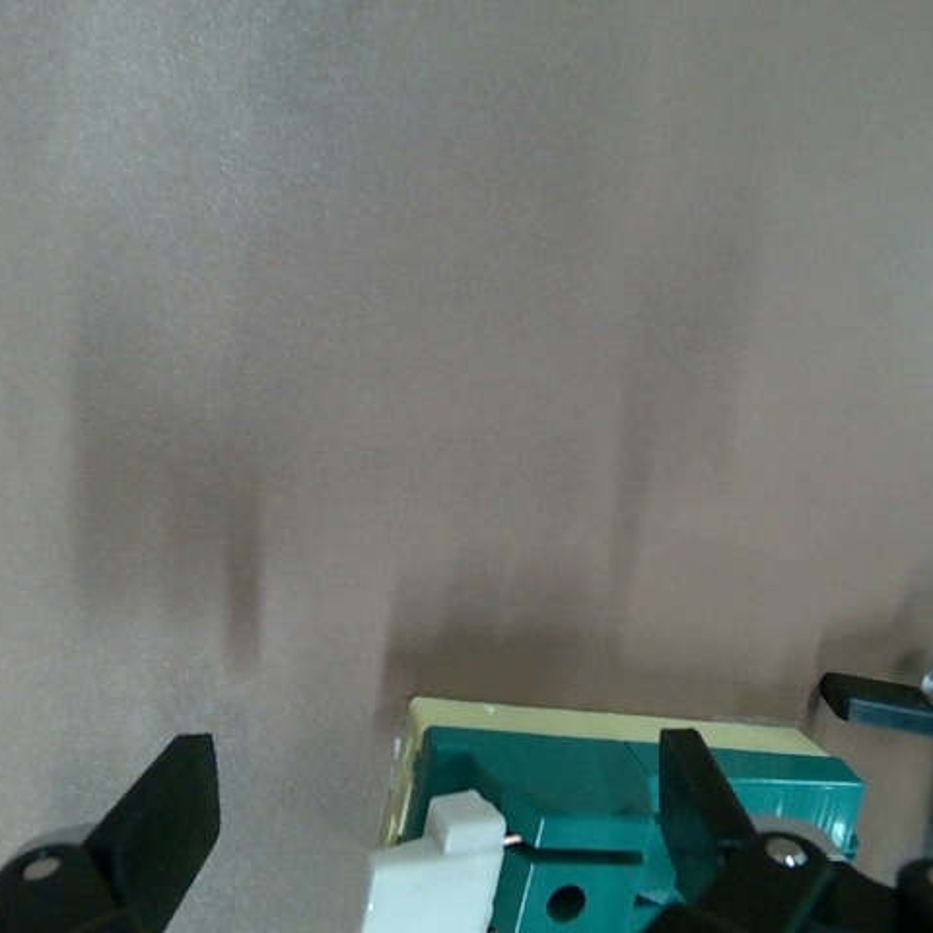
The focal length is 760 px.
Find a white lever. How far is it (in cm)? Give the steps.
Location: (436, 863)
Edge pixels: (370, 861), (502, 861)
Size in pixels = 502 - 370 = 132 px
Real size ≈ 2.6 cm
Depth = focal length * real size / size in pixels = 760 * 2.6 / 132 = 15.0 cm
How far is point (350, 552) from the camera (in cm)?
18.0
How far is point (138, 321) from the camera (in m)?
0.159
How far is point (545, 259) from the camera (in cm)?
18.1
